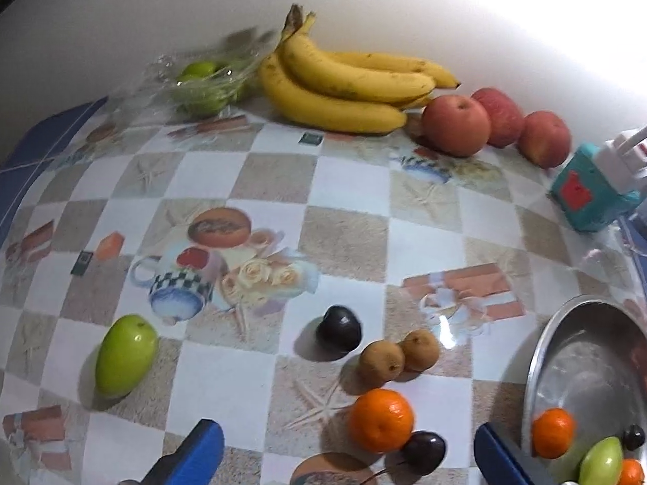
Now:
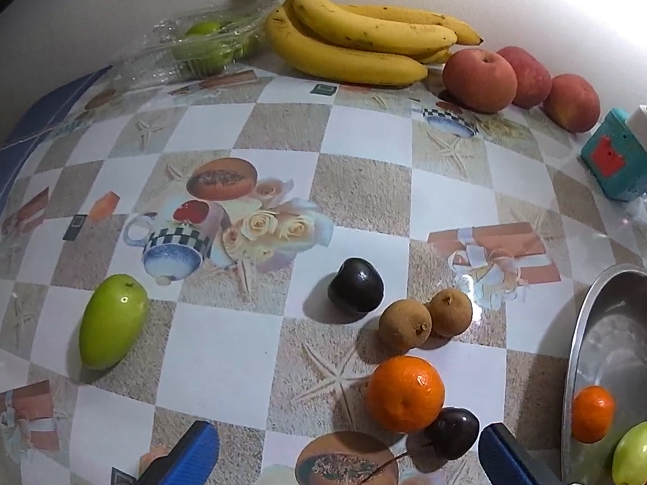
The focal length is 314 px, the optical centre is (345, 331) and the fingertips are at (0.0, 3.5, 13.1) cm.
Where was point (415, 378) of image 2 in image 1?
[389, 406]
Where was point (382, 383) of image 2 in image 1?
[361, 411]
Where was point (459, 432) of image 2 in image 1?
[429, 451]
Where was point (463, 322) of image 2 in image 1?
[431, 358]
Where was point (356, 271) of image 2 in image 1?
[339, 317]
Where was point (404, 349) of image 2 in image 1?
[380, 383]
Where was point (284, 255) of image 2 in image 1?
[276, 301]
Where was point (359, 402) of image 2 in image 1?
[342, 427]
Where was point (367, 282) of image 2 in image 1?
[349, 326]
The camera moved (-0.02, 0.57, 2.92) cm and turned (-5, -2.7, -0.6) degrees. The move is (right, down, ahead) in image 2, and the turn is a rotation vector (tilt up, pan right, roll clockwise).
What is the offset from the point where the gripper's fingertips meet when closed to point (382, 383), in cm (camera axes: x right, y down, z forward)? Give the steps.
Match in image 1: (361, 411)
Lens distortion: small
Corrected for the turn = (361, 411) rotated by (5, 2.7, 0.6) degrees = (375, 383)
Shift in x = 375 - 382 = -7 px, too small to triangulate
Depth by eye ≈ 13.7 cm
Right of the camera = (x - centre x) * depth / focal length = (382 - 345) * 13.7 / 314 = 1.6 cm
Down from the camera = (y - centre y) * depth / focal length = (383 - 331) * 13.7 / 314 = 2.3 cm
Offset = (right, down, depth) - fingertips = (1.6, 2.3, 13.7) - (0.0, 3.5, 13.1) = (1.6, -1.2, 0.6) cm
Between the fingers? maybe
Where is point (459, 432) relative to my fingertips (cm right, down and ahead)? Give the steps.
Match in image 1: (429, 451)
Lens distortion: too large to triangulate
Depth by eye ≈ 14.0 cm
Right of the camera ≈ 5.6 cm
Down from the camera ≈ 4.9 cm
Offset = (right, down, depth) - fingertips = (5.6, 4.9, 14.0) - (0.0, 3.5, 13.1) = (5.6, 1.4, 0.9) cm
Between the fingers? no
